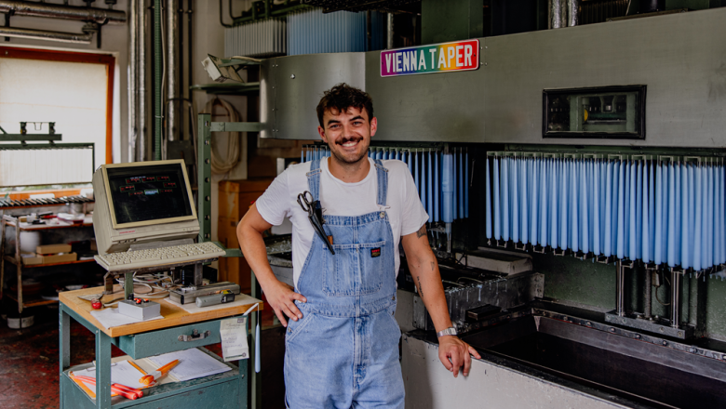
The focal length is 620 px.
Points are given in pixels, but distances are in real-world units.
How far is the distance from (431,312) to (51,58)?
4.73 m

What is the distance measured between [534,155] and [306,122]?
1.11 metres

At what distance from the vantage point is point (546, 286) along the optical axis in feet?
7.73

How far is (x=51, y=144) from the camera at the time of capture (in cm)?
485

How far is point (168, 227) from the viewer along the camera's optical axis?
2.41m

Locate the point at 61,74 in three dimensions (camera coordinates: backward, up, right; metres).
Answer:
(-5.36, 1.12, -2.60)

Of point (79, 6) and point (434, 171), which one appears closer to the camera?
point (434, 171)

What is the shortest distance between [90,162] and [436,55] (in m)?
4.09

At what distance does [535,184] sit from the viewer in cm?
204

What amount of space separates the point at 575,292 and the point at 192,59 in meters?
4.40

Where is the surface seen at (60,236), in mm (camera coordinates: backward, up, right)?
(-5340, -276, -2603)

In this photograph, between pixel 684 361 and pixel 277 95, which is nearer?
pixel 684 361

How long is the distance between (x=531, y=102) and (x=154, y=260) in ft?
4.67

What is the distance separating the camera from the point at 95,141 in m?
5.57

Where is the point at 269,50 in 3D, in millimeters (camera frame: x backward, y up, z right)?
(-5027, 1246, -757)

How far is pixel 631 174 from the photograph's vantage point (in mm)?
1824

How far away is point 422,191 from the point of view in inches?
96.1

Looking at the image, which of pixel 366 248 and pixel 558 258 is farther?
pixel 558 258

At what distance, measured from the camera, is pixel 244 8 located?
19.4 feet

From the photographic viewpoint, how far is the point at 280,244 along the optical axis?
307cm

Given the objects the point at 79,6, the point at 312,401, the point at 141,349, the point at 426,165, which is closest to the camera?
the point at 312,401

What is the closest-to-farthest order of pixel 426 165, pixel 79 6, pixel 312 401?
pixel 312 401, pixel 426 165, pixel 79 6

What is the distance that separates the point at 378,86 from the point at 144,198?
1.02 m
